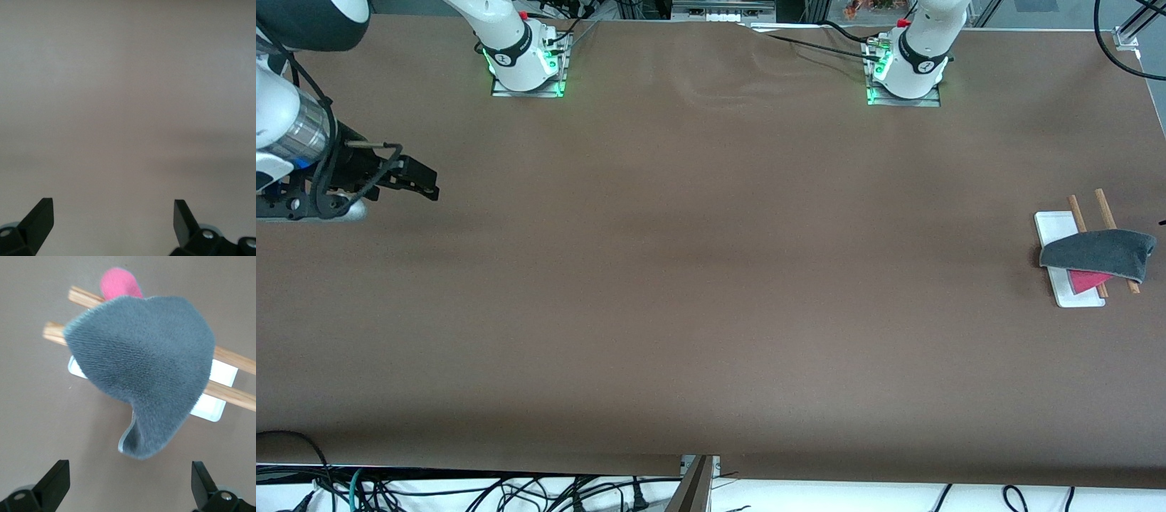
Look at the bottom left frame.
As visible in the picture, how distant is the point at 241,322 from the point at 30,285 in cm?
33.0

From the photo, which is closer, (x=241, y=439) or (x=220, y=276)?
(x=220, y=276)

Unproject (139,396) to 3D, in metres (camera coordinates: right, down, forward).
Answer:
(0.007, 0.007, 0.127)

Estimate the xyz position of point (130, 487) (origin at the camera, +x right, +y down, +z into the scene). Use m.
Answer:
(0.005, 0.181, 0.359)

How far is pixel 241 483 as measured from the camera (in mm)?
358

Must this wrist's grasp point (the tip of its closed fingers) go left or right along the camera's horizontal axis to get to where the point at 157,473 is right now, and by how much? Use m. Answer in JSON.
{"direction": "right", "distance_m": 0.049}

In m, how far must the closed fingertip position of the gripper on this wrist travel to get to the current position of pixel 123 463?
0.202

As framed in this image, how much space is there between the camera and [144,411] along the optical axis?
0.128 m

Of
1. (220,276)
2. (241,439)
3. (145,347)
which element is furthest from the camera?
(241,439)

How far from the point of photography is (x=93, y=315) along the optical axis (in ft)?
0.406

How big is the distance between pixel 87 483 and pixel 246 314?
1.263ft

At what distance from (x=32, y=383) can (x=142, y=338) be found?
0.853ft

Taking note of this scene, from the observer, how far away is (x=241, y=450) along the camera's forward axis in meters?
0.352

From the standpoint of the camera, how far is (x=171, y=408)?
12.8 cm

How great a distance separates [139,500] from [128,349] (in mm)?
332

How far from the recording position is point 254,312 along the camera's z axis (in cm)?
32.3

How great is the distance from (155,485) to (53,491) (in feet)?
0.904

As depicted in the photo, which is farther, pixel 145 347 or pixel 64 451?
pixel 64 451

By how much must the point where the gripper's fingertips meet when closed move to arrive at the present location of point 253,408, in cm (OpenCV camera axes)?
(11.3, -4.2, 1.8)

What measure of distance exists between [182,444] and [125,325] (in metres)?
0.280

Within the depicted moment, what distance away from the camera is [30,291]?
0.315 m

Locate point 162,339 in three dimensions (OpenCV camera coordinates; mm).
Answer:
(21, -28, 127)

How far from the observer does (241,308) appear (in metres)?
0.321

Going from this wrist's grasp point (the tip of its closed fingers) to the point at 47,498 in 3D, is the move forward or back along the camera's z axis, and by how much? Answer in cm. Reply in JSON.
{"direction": "back", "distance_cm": 4.3}

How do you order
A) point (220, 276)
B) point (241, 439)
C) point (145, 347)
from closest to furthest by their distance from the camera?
1. point (145, 347)
2. point (220, 276)
3. point (241, 439)

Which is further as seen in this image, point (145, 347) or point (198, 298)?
point (198, 298)

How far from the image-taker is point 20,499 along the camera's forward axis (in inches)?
4.14
